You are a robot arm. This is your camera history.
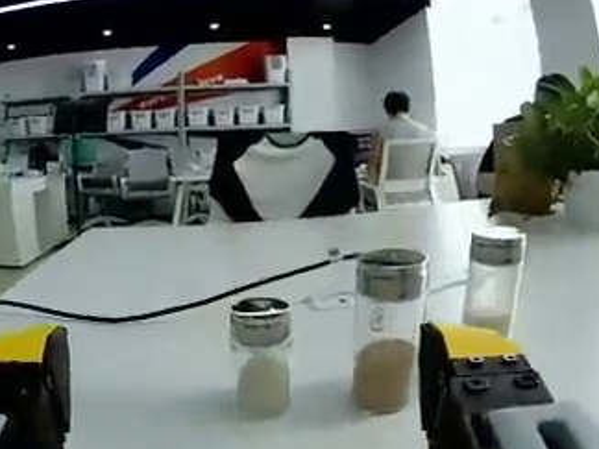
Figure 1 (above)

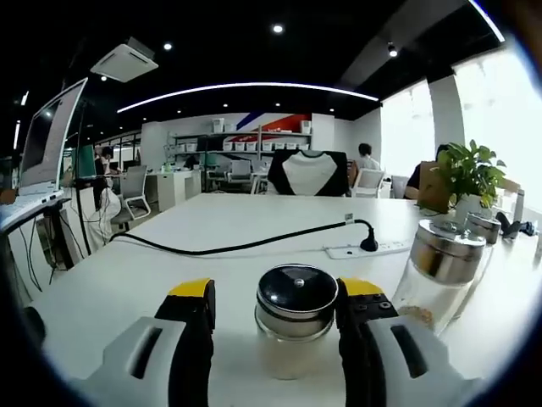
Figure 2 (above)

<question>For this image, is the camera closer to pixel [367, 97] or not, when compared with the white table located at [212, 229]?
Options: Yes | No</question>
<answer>No</answer>
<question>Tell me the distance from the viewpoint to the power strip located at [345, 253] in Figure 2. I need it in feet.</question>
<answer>1 ft</answer>
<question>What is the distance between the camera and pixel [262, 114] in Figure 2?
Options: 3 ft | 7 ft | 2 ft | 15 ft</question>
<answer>15 ft</answer>
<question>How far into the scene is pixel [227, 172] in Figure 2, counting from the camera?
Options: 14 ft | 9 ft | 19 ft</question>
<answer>14 ft</answer>
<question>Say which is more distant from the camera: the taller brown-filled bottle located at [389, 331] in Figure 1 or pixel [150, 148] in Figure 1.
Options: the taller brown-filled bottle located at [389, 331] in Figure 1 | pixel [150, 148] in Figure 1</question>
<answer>pixel [150, 148] in Figure 1</answer>
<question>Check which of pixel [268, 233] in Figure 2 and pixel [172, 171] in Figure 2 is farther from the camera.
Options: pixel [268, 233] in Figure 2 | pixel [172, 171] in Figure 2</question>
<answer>pixel [172, 171] in Figure 2</answer>
